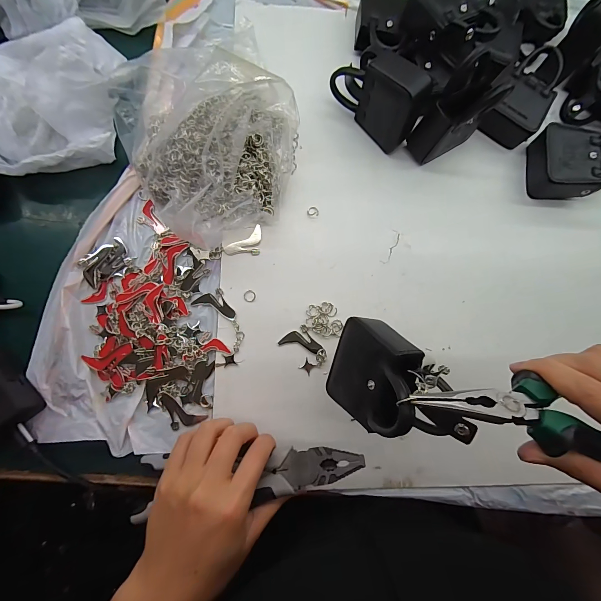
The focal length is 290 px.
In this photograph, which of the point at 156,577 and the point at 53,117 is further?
the point at 53,117

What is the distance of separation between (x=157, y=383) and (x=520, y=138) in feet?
1.60

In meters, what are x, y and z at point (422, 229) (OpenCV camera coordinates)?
(0.142, -0.083, 0.339)

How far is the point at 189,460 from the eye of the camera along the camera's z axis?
0.23 meters

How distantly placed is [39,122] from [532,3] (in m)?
0.58

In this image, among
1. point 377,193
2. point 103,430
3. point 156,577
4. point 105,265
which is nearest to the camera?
point 156,577

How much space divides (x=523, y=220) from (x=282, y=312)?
30.8 cm

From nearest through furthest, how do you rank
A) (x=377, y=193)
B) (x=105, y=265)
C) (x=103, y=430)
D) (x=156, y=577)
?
(x=156, y=577), (x=103, y=430), (x=105, y=265), (x=377, y=193)

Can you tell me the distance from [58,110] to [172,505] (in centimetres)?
36.8

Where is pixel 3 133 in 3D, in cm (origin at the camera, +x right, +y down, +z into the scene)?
(-28.0, -15.8, 27.6)

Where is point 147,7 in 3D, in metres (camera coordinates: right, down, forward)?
(-0.170, -0.325, 0.324)

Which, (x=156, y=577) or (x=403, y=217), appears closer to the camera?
(x=156, y=577)

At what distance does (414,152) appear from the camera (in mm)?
344

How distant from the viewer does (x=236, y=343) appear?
0.30 meters

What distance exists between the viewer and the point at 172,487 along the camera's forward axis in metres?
0.22

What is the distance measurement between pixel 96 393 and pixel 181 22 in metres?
0.42

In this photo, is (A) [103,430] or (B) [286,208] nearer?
(A) [103,430]

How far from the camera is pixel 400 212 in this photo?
1.107 ft

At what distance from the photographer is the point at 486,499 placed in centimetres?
29.4

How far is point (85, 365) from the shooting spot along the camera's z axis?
27.9 centimetres

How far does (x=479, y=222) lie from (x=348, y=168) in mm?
169

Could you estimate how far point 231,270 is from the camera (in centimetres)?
31.3

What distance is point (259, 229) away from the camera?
0.32m
